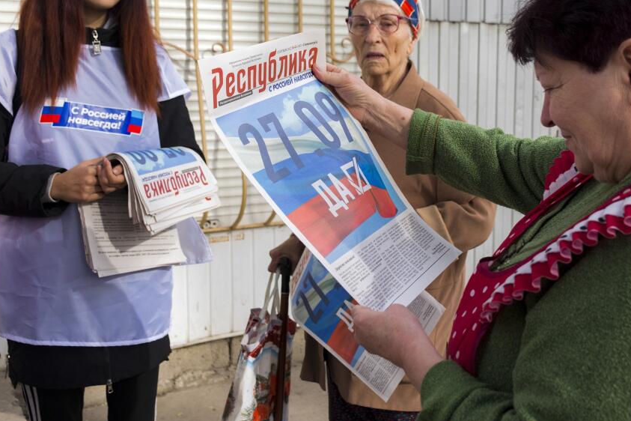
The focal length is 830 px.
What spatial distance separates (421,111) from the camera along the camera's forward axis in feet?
6.03

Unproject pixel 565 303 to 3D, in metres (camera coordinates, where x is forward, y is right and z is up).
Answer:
(1.04, 0.31, -0.12)

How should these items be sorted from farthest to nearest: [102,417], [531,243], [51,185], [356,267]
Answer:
1. [102,417]
2. [51,185]
3. [356,267]
4. [531,243]

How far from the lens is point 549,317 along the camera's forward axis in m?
1.05

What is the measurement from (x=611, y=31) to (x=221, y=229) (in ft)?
10.7

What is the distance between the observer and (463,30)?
186 inches

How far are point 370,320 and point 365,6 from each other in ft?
4.92

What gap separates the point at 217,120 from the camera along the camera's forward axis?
1623 millimetres

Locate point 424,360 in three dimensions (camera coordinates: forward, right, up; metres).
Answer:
(1.23, 0.16, -0.22)

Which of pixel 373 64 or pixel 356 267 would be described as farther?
pixel 373 64

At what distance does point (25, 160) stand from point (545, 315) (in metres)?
1.68

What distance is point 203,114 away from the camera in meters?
4.09

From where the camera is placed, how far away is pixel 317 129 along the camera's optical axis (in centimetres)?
178

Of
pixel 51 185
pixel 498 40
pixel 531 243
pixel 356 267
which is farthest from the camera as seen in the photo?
pixel 498 40

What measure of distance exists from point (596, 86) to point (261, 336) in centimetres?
158

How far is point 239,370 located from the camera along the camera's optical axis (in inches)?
96.2

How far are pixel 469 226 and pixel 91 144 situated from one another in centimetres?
107

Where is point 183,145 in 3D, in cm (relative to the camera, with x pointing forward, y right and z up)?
(251, -39, 19)

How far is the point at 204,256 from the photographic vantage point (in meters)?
2.54

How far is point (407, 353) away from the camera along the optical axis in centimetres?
126

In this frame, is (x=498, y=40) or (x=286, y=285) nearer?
(x=286, y=285)

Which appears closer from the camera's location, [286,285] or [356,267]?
[356,267]

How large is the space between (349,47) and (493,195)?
2771 mm
